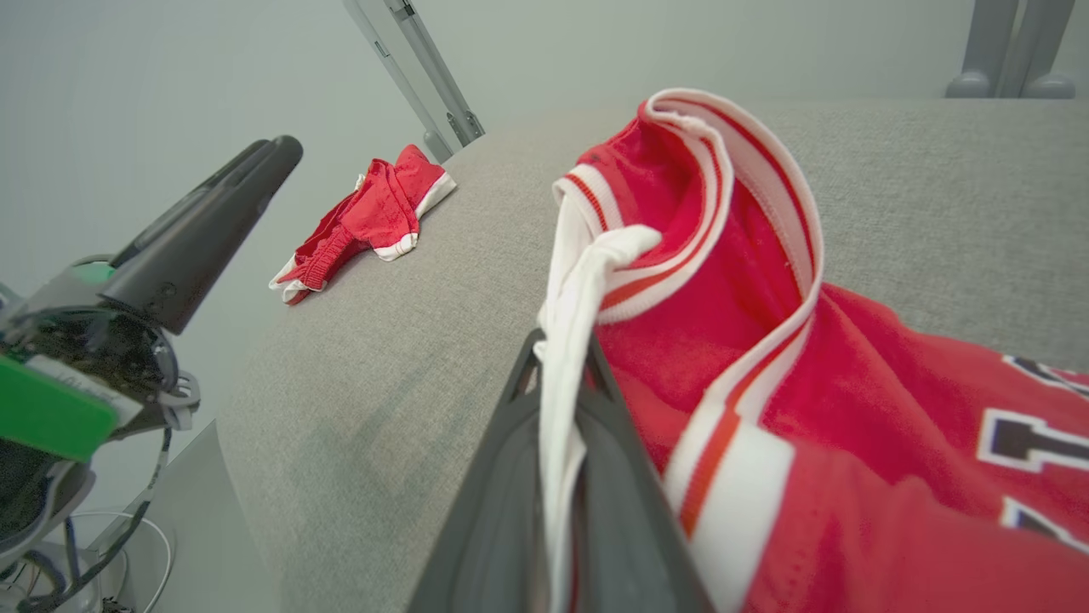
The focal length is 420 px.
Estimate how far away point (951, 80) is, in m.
0.445
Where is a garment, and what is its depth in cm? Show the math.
Location: (372, 222)
Edge pixels: (318, 290), (429, 162)
Span in the image = √((429 - 318)² + (290 - 162)²) = 169 px
Real span ≈ 17.0 cm
Distance from the camera = focal length × real span / span in the image = 420 × 17.0 / 169 = 42.2 cm
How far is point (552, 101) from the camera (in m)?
0.861
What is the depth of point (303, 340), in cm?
35.8
